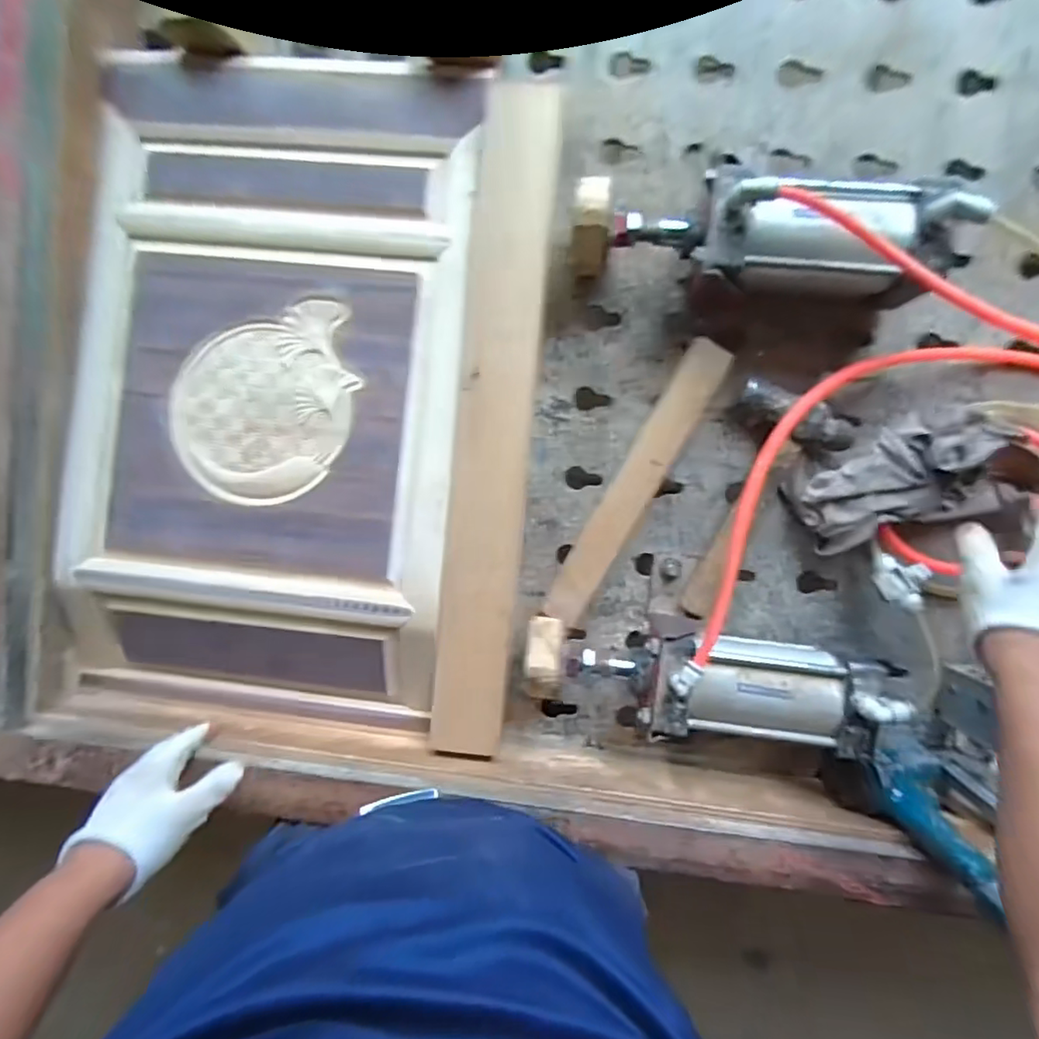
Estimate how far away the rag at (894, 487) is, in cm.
60.0
